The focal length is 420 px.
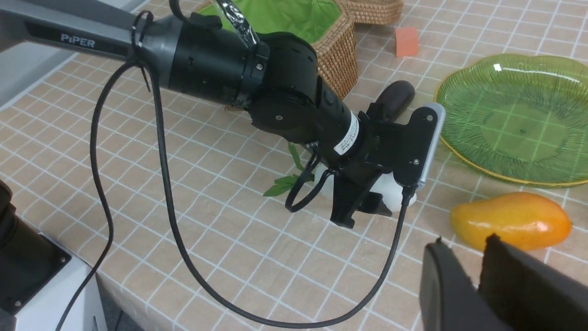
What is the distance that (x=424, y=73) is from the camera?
692 mm

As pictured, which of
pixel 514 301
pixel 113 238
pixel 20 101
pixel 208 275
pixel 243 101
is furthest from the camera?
pixel 20 101

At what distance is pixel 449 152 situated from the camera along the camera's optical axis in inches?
22.75

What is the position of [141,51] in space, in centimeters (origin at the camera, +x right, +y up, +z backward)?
(-11.8, 8.9, -30.7)

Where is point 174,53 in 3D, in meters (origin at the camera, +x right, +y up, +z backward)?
(-0.094, 0.088, -0.307)

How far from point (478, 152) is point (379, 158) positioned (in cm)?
22.0

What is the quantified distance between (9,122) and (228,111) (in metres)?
0.45

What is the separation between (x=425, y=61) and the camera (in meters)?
0.71

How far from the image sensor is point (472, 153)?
564 millimetres

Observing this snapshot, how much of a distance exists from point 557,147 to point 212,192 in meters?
0.47

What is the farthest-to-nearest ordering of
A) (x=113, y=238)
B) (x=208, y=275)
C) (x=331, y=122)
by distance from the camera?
1. (x=113, y=238)
2. (x=208, y=275)
3. (x=331, y=122)

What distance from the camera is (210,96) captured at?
1.105 feet

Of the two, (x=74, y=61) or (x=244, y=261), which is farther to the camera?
(x=74, y=61)

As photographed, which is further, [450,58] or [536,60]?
[450,58]

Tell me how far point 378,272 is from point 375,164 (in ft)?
0.47

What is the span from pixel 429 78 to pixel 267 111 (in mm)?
425

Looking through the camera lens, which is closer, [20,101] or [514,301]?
[514,301]

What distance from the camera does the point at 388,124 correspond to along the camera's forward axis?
41.8 cm

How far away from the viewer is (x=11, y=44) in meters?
0.32

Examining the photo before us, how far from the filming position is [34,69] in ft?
3.04

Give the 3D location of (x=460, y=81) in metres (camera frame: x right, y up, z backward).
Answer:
(0.235, 0.137, -0.622)

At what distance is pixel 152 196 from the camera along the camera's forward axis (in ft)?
2.05

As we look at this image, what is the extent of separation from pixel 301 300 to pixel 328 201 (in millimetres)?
141
